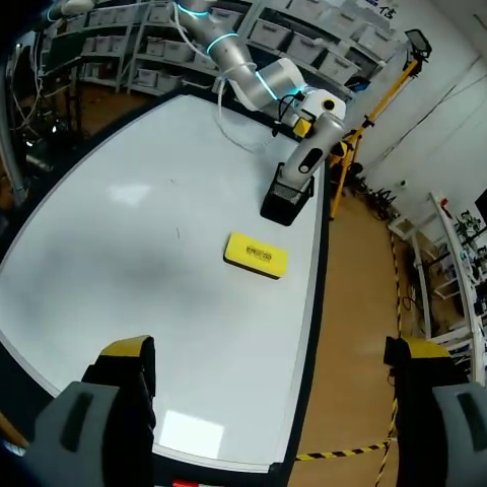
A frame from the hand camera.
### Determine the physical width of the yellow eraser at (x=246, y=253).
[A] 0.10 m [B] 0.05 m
[B] 0.05 m

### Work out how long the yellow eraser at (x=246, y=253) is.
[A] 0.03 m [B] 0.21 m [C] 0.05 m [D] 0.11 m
[D] 0.11 m

